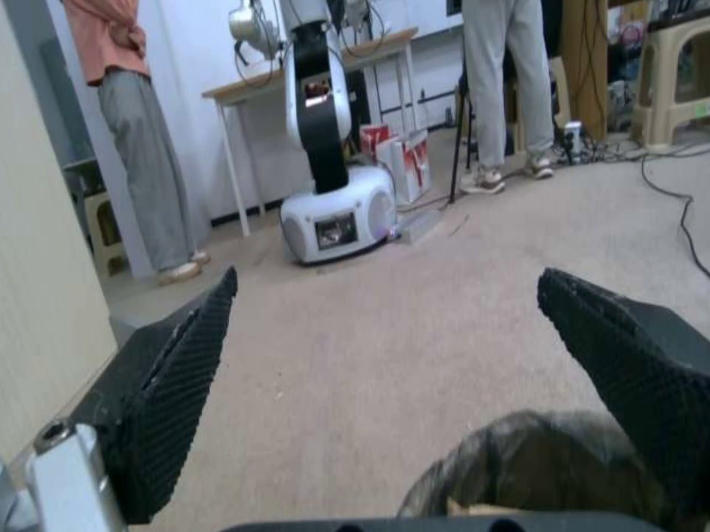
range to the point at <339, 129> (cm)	146.8
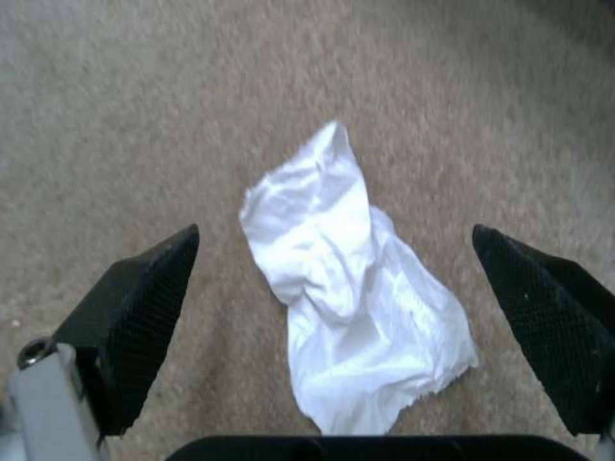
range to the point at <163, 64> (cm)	19.2
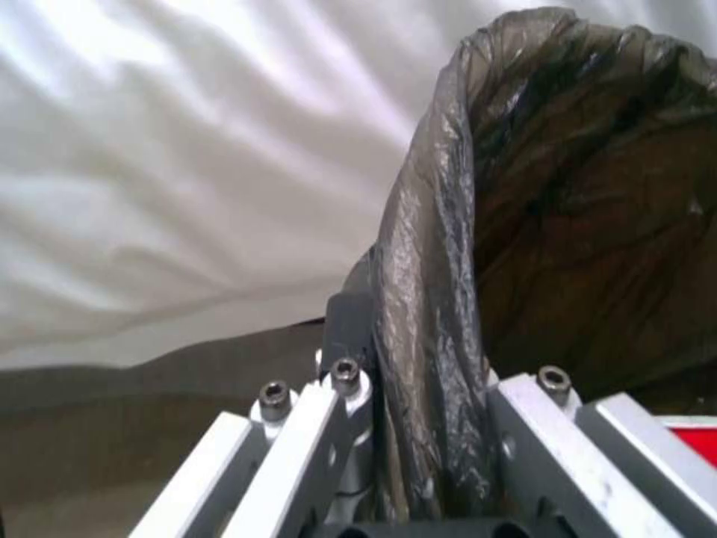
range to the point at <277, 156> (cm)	24.8
